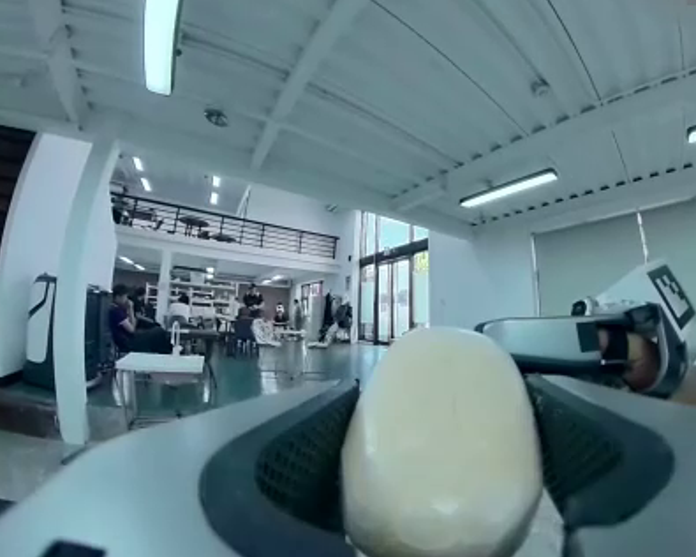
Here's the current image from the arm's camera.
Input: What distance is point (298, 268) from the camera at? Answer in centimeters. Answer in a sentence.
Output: From the lens, point (298, 268) is about 812.6 cm away.
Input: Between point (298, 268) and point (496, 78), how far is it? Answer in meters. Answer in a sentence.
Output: The distance of point (496, 78) from point (298, 268) is about 7.288 m.
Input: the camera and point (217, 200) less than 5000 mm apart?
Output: No
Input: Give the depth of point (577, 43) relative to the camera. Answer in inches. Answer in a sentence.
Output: In camera coordinates, point (577, 43) has a depth of 32.6 in.
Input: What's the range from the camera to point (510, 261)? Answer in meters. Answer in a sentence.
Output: The estimated depth of point (510, 261) from the camera is 3.846 m.
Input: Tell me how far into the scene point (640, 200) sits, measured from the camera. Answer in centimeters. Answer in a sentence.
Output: From where the picture was taken, point (640, 200) is about 199.9 cm away.
